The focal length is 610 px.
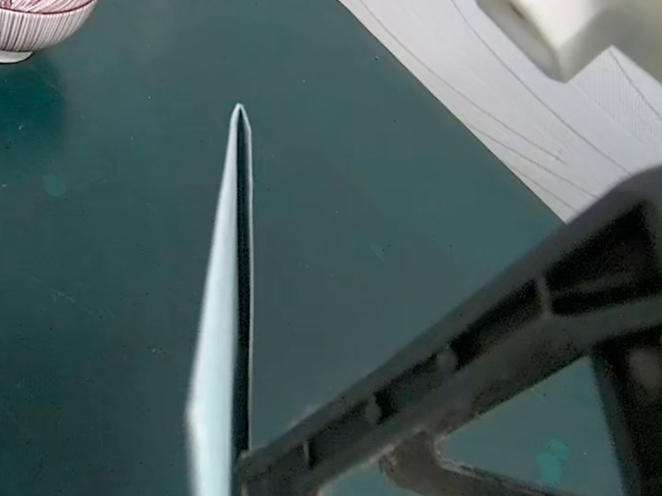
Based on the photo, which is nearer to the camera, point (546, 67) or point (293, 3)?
point (546, 67)

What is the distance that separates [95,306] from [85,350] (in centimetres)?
2.4

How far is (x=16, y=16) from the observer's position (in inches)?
11.44

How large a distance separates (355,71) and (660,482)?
0.490m

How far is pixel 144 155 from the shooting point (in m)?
0.356

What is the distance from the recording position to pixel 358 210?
42.6cm

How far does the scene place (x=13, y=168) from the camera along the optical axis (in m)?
0.302

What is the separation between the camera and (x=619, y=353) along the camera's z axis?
8.1 centimetres

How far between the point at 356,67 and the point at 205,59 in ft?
0.498

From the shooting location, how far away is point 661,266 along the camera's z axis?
0.076 metres

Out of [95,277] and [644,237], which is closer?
[644,237]

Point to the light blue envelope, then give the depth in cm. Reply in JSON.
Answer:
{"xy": [218, 385], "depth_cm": 8.2}

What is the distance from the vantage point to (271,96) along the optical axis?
456mm

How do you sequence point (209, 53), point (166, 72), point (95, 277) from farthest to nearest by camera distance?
point (209, 53) → point (166, 72) → point (95, 277)

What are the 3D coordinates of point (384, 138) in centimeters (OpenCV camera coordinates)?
(3.7, -8.1, 49.7)

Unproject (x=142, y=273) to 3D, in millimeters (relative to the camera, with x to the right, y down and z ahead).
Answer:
(-100, 12, 307)

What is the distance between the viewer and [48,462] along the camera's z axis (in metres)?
0.231
